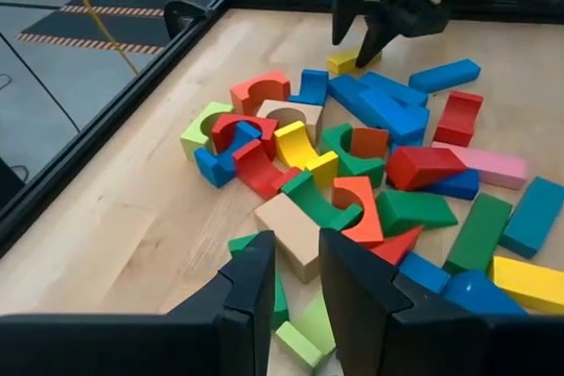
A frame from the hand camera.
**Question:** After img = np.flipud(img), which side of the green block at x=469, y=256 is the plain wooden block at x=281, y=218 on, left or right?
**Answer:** Left.

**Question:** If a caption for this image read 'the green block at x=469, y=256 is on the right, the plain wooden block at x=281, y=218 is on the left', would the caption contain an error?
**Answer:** No.

